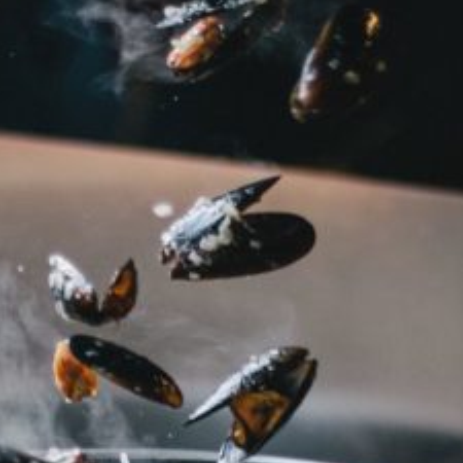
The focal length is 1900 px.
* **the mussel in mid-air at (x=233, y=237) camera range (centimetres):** 83
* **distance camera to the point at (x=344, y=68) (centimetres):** 82
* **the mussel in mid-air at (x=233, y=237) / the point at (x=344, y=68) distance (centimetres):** 9
